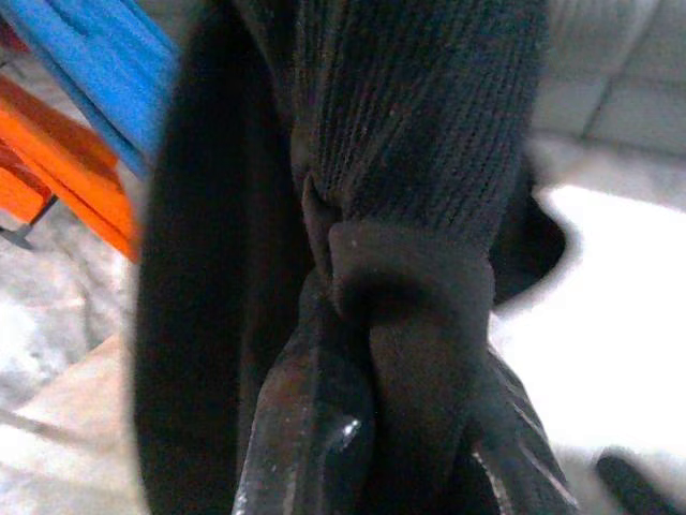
[request] Is the distance from the camera to point <586, 124> smaller than the distance from the camera to point <388, 124>? Write 1 for yes and 0 for no.
[reply] 0
[request] Straight-line distance, point <621, 298> to point <388, 124>?
[reply] 88.2 cm.
[request] How far into the scene is point <369, 431>, counting from the camera?
[reply] 5.7 cm.
[request] Give the depth of point <54, 318> relative to the camera.
[reply] 91.0 cm.
[request] Which of the two, point <273, 413> or point <621, 298>, is further from the camera?
[reply] Point <621, 298>.
[request] What depth would a depth sensor at the camera report for point <78, 248>?
[reply] 99.6 cm.
[request] Point <369, 431> is how far from point <273, 413>?
[reply] 1.3 cm.
